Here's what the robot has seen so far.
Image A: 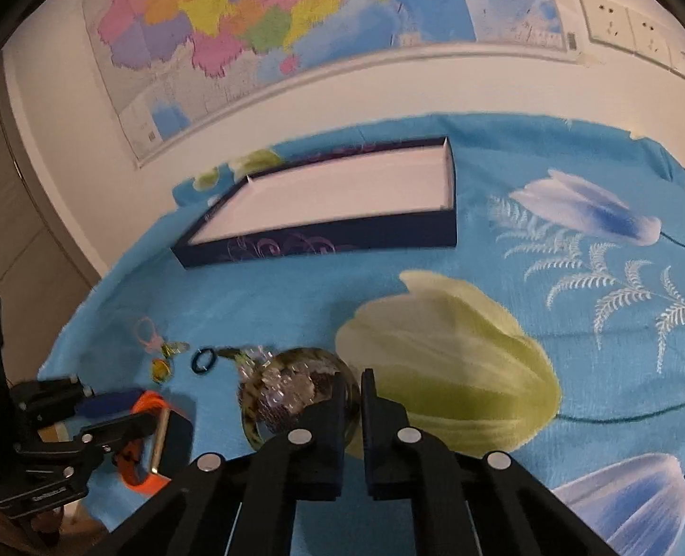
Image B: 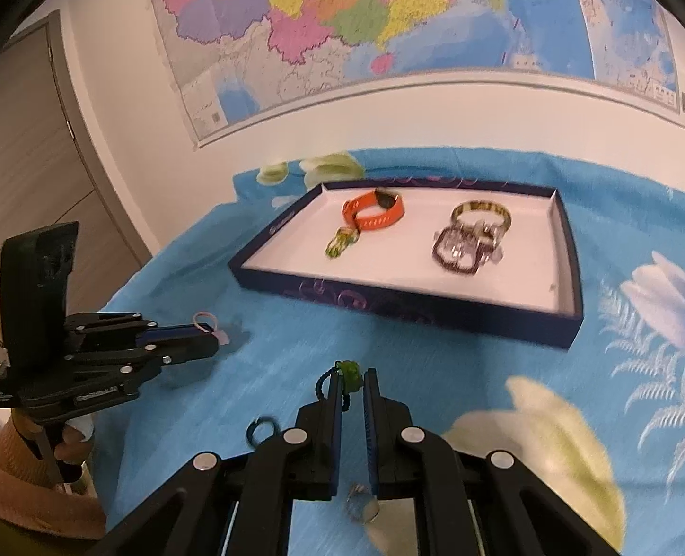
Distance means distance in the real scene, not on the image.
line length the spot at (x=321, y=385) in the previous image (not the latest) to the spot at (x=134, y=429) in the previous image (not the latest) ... 5 in
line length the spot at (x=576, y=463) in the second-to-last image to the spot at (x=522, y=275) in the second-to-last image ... 5 in
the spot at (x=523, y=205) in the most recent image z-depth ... 10 in
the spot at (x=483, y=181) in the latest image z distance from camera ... 11 in
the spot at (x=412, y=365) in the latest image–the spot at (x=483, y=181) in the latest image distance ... 9 in
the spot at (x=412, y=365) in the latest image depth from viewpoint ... 7 in
